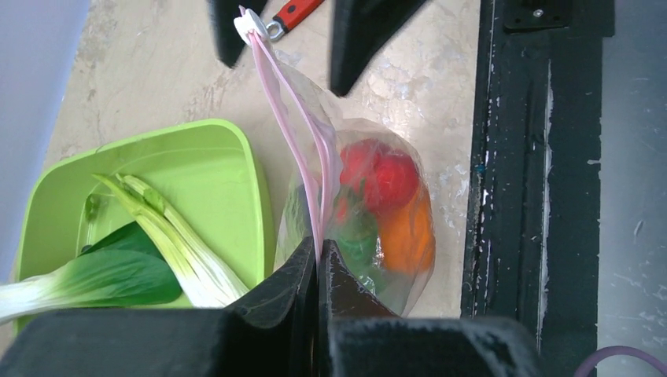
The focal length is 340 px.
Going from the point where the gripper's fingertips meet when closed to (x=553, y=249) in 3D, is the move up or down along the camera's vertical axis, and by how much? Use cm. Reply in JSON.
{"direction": "down", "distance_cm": 3.6}

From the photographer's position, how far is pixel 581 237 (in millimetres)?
340

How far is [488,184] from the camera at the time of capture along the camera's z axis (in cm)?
38.0

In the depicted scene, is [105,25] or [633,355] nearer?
[633,355]

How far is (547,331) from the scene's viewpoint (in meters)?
0.33

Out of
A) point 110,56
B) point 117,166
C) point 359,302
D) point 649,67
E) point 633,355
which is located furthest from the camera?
point 110,56

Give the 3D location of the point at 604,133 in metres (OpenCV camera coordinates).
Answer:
(0.280, -0.060, 0.353)

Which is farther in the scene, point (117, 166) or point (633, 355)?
point (117, 166)

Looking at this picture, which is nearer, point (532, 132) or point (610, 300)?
point (610, 300)

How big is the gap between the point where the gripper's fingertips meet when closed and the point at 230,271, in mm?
314

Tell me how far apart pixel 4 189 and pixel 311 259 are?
70.7cm

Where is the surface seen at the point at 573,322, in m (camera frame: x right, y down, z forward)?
(0.229, 0.129, 0.327)

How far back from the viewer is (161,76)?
554 mm

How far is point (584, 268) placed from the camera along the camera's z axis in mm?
334

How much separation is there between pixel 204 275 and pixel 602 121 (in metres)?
0.48

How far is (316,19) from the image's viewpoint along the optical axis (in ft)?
1.62

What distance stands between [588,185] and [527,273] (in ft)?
0.36

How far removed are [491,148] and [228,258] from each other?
35.4cm

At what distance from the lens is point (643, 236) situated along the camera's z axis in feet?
1.07

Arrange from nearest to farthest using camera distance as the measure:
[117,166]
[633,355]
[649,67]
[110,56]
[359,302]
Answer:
[359,302] → [633,355] → [649,67] → [117,166] → [110,56]

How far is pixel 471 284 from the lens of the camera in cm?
36.5

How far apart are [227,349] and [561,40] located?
18.84 inches

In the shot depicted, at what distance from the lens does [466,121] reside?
0.40m

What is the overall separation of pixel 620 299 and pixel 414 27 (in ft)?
1.25

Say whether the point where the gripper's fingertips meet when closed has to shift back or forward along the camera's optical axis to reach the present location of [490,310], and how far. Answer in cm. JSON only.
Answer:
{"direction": "forward", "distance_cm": 20.4}

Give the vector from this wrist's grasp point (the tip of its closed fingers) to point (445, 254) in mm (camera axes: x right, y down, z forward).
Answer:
(128, 48, 232)

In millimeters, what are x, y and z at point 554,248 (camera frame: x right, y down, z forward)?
(222, 60, 344)
